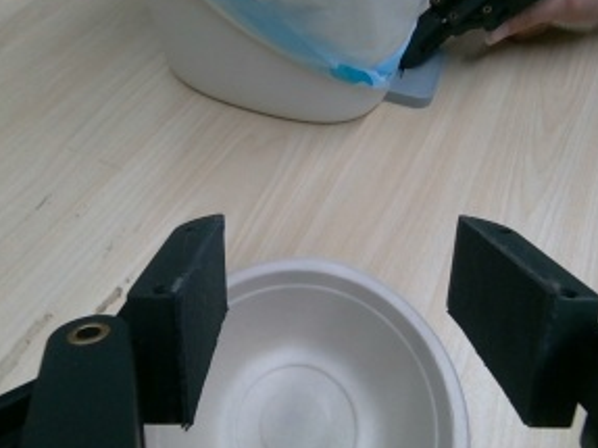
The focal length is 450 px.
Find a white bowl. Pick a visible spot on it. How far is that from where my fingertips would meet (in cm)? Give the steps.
Where the fingertips would meet: pixel (341, 244), depth ≈ 11.2 cm
White bowl: pixel (221, 61), depth ≈ 29.7 cm
Forward = object depth − fingertip depth = 29.7 − 11.2 = 18.5 cm
Right of the fingertips ≈ -6.1 cm
Down from the fingertips ≈ -11.0 cm
Straight-line distance = √(forward² + right² + down²) = √(18.5² + (-6.1)² + (-11.0)²) = 22.4 cm
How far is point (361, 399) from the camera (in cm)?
22.0
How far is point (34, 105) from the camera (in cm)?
33.0
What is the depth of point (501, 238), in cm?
8.9
